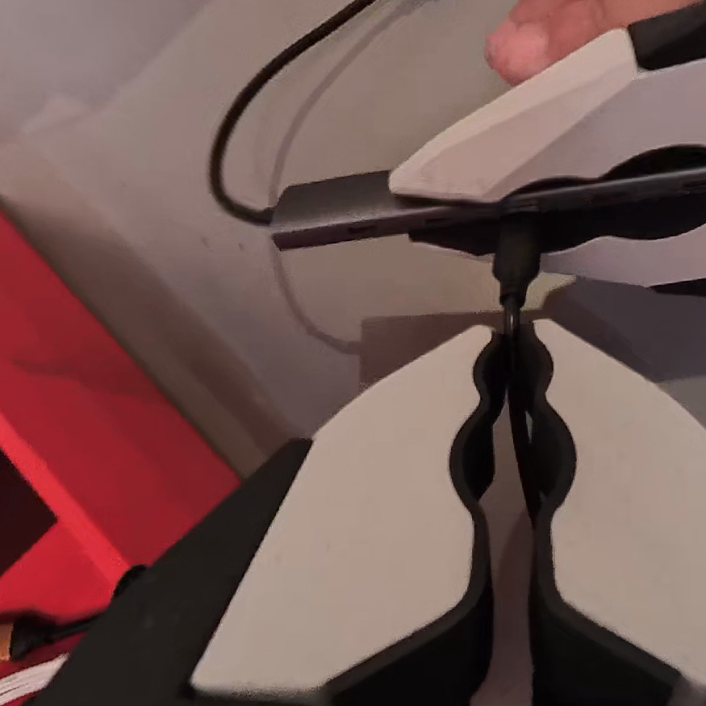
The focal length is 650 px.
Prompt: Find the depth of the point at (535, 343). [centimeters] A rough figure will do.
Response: 11 centimeters

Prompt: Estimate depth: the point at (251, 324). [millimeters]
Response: 257 millimeters

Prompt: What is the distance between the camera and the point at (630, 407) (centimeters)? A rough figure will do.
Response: 9 centimeters

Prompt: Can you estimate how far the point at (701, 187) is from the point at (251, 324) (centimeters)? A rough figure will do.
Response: 17 centimeters

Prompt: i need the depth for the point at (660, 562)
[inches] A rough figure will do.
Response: 3 inches

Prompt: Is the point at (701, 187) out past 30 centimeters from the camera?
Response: no

